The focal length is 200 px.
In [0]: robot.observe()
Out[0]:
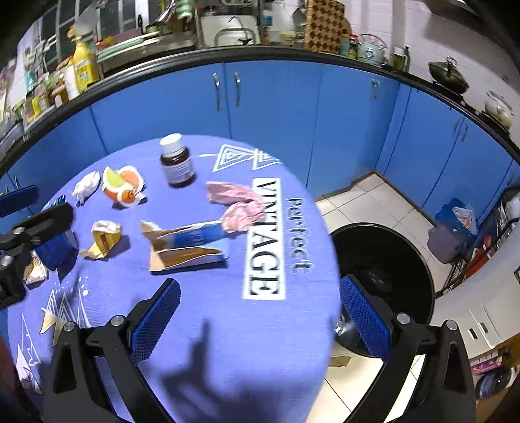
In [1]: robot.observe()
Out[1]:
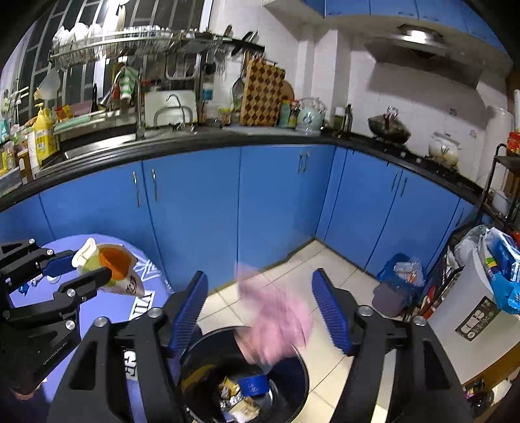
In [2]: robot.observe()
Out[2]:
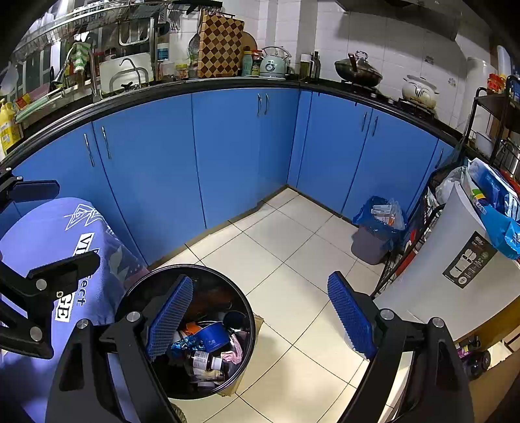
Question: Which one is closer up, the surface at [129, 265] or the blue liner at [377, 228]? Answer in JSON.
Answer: {"value": "surface at [129, 265]"}

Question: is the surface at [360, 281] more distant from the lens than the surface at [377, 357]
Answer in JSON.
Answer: {"value": true}

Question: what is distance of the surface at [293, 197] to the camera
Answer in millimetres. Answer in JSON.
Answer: {"value_mm": 1391}

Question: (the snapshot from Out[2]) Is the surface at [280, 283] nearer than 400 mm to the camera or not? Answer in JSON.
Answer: {"value": false}

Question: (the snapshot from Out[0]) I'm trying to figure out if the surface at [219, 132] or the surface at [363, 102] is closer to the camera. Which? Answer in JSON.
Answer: {"value": "surface at [219, 132]"}

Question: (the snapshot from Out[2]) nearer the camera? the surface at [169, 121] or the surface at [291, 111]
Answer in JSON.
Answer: {"value": "surface at [169, 121]"}

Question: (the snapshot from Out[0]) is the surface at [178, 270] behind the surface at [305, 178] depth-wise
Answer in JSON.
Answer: {"value": false}

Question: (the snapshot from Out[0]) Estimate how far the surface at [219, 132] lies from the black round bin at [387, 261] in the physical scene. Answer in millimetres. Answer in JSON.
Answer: {"value_mm": 551}

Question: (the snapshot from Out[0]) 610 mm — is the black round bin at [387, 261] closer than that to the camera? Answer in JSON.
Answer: {"value": true}

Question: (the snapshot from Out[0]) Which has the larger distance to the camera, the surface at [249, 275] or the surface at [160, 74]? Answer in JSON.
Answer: {"value": "surface at [160, 74]"}

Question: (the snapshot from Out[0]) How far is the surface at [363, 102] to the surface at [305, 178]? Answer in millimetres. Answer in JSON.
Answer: {"value_mm": 481}

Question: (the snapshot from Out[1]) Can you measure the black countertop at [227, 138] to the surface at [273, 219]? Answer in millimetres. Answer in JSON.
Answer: {"value_mm": 493}

